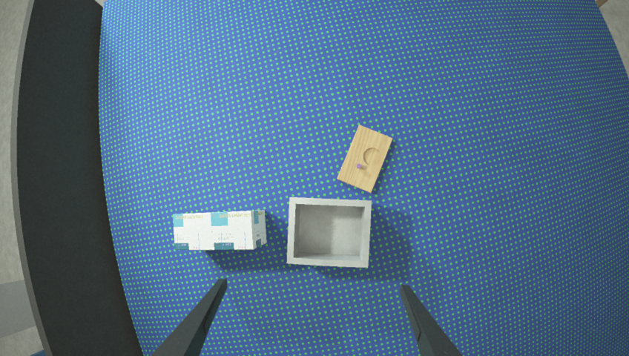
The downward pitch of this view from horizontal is 84 deg.
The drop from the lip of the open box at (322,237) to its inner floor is 5.6cm.
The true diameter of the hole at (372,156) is 2.9cm.
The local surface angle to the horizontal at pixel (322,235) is 0 deg.
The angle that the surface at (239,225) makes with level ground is 0 deg.
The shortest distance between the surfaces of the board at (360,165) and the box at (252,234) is 12.5cm.
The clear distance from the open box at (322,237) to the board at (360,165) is 1.3cm.
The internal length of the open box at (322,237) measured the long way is 9.5cm.
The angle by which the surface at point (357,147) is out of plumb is 90 deg.
